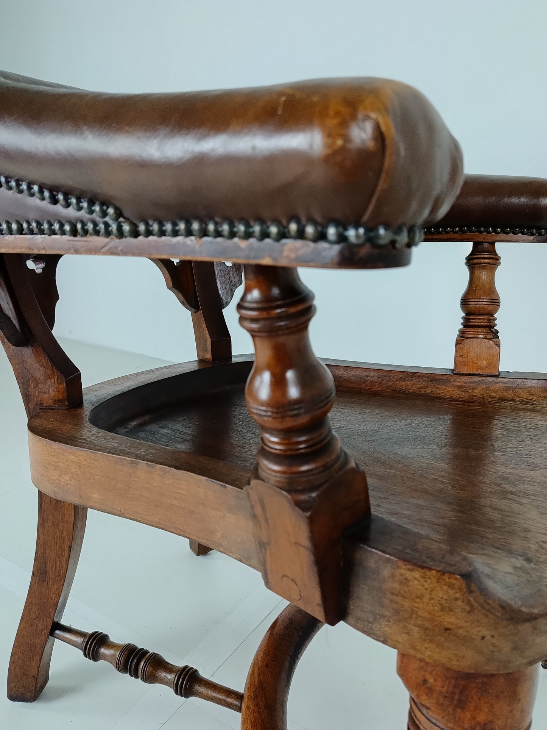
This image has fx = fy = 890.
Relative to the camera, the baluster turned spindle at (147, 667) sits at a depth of 4.7 ft.
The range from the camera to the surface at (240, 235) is 2.9 ft.
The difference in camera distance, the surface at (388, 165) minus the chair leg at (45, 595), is -2.2 ft.
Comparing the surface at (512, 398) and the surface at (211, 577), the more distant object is the surface at (211, 577).
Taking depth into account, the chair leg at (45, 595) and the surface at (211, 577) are 1.6 ft apart.
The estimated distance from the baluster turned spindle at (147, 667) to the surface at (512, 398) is 2.4 ft.
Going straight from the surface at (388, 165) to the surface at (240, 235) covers 0.5 ft.
